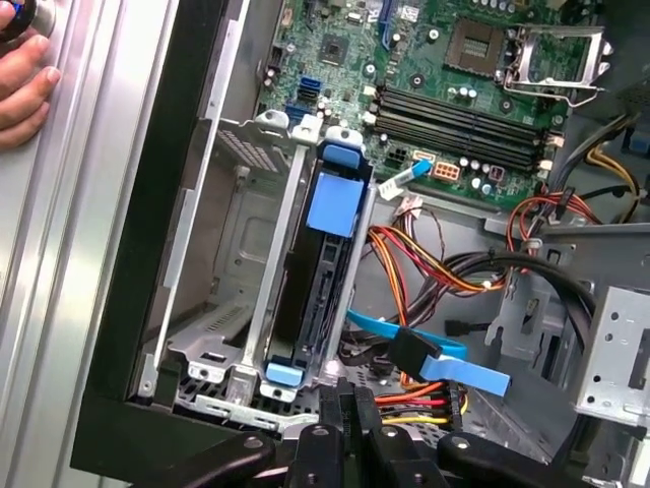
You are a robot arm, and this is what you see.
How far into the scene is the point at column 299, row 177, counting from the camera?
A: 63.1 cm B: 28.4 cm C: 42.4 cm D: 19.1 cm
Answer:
D
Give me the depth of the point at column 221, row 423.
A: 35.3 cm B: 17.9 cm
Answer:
B
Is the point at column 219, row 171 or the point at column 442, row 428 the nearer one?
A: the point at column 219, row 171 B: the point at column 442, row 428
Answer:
B
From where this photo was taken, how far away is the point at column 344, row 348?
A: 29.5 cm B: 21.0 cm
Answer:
A
